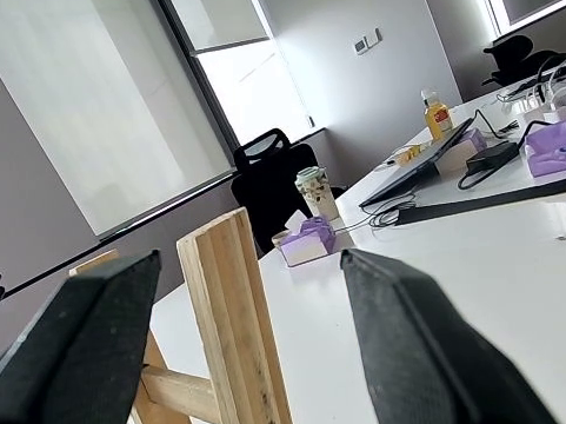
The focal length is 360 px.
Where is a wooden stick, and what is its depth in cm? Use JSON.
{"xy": [217, 253], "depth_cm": 16.6}
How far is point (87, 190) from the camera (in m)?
1.718
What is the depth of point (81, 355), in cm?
6.6
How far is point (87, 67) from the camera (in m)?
1.830
